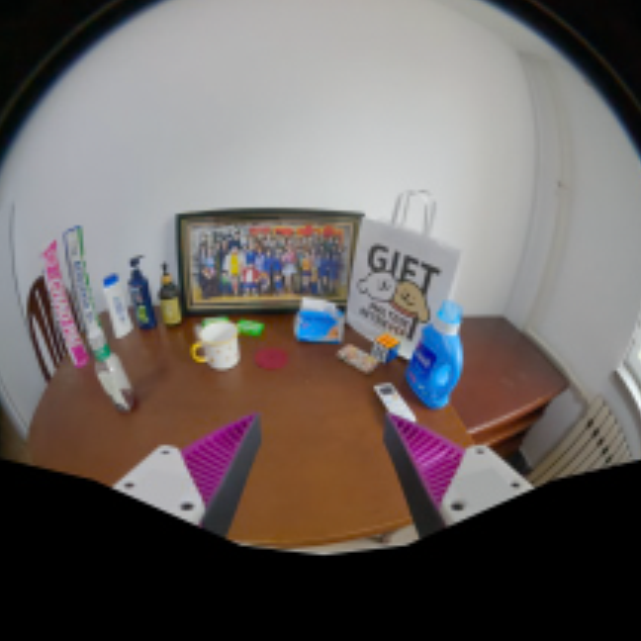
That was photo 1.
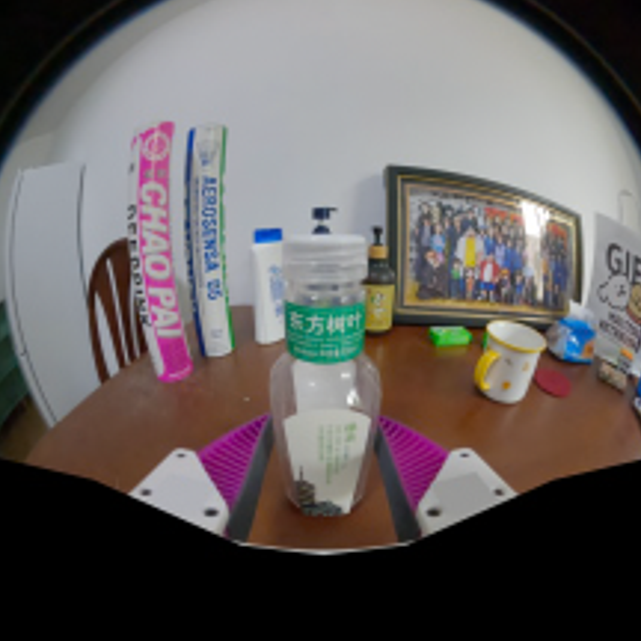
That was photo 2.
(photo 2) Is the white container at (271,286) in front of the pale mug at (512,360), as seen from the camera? no
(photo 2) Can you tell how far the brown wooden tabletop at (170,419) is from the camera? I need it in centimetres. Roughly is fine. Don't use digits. twenty-six centimetres
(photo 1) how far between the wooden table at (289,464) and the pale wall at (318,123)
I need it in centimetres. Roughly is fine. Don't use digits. ninety-two centimetres
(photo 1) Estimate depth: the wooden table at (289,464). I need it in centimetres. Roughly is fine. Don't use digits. forty-two centimetres
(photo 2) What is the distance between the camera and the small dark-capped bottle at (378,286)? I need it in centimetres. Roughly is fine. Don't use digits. forty-five centimetres
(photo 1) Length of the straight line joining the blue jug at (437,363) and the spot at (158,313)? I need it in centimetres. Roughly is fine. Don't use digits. eighty-nine centimetres
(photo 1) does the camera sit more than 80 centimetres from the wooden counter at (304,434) no
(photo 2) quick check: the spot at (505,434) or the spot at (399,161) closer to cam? the spot at (505,434)
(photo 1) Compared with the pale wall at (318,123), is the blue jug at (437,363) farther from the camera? no
